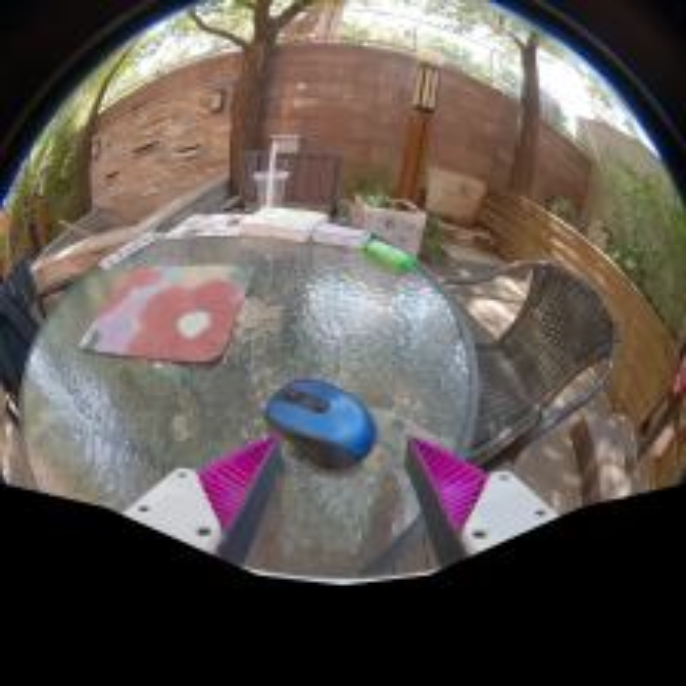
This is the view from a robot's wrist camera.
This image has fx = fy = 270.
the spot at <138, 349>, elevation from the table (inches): 0.0
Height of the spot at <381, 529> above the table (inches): 0.0
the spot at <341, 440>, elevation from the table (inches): 1.2
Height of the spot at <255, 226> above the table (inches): 0.8
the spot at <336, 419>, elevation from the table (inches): 1.3
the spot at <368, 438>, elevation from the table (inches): 1.0
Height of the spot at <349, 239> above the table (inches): 0.6
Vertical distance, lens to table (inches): 8.1
